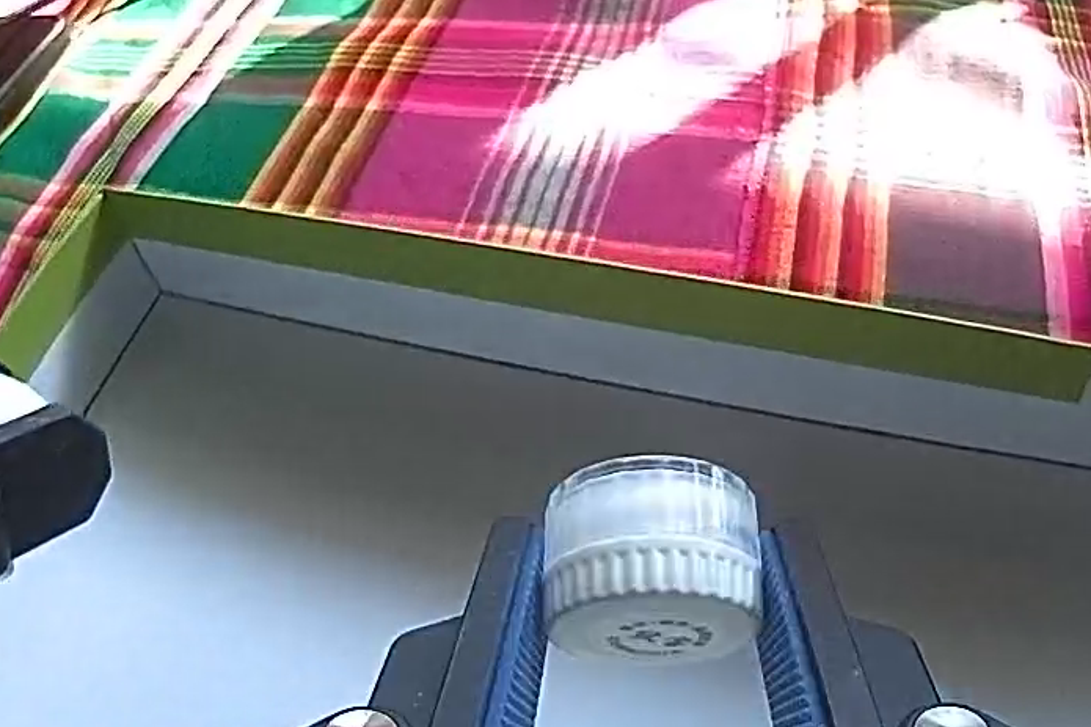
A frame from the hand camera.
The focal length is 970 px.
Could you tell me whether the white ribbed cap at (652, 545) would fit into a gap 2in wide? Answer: Yes.
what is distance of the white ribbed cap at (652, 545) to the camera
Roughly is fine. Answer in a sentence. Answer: The distance from the camera to the white ribbed cap at (652, 545) is 4in.
